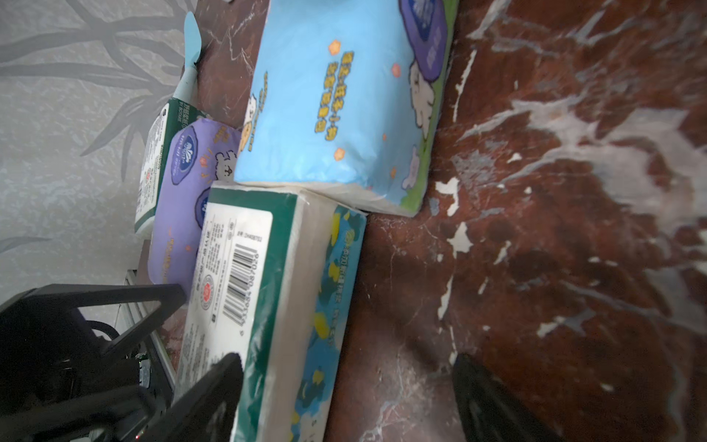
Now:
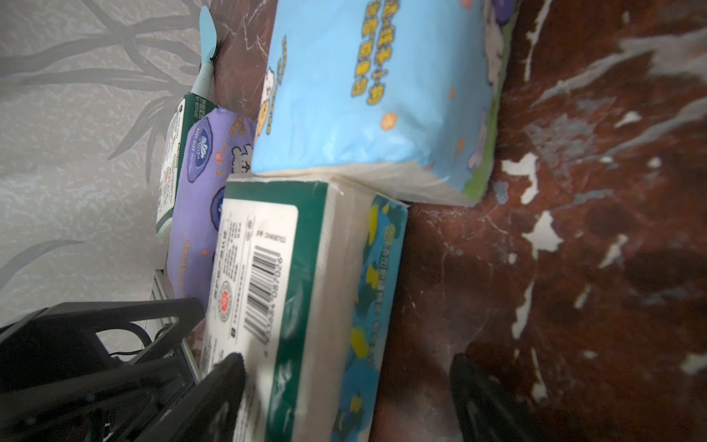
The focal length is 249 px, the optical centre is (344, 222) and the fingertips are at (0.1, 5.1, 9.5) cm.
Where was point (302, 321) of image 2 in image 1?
[273, 305]
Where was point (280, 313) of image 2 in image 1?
[255, 299]
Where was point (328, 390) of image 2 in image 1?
[294, 362]
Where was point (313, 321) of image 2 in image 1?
[282, 306]
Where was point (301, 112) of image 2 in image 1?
[278, 137]
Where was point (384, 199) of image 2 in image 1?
[345, 209]
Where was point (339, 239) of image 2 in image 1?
[305, 240]
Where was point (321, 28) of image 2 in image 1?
[295, 73]
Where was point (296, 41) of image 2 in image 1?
[276, 78]
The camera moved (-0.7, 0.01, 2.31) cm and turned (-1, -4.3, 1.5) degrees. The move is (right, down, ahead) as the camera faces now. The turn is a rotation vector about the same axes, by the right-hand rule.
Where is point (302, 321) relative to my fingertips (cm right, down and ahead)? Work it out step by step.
Match in image 1: (273, 305)
Lens distortion: small
Without the rotation = (273, 305) rotated by (1, 4.3, -1.5) degrees = (295, 300)
Shift in y = 300 - 321 = -21 px
Pixels from centre = 300 - 222 = 78 px
Depth = (focal length · move down - pixels from centre · move ahead) / shift = (249 · 0.01 - 78 · 2.31) / (-21) = (2.49 - 180.18) / (-21) = -177.69 / (-21) = 8.5 cm
Right of the camera ≈ -1.5 cm
Down from the camera ≈ 3.2 cm
From the fingertips = (right, down, depth) - fingertips = (-1.5, 3.2, 8.5) - (0.1, 5.1, 9.5) = (-1.6, -1.9, -1.0) cm
Would closing now pinch that exact spot? no
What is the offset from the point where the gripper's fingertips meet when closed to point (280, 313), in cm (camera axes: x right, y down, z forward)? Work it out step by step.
Match in image 1: (255, 299)
Lens distortion: small
Without the rotation = (255, 299) rotated by (1, 4.3, -1.5) degrees = (278, 295)
Shift in y = 295 - 313 = -18 px
Pixels from centre = 295 - 222 = 73 px
Depth = (focal length · move down - pixels from centre · move ahead) / shift = (249 · 0.01 - 73 · 2.31) / (-18) = (2.49 - 168.63) / (-18) = -166.14 / (-18) = 9.2 cm
Right of the camera ≈ -2.4 cm
Down from the camera ≈ 3.2 cm
From the fingertips = (right, down, depth) - fingertips = (-2.4, 3.2, 9.2) - (0.1, 5.1, 9.5) = (-2.5, -1.9, -0.3) cm
Would closing now pinch that exact spot? no
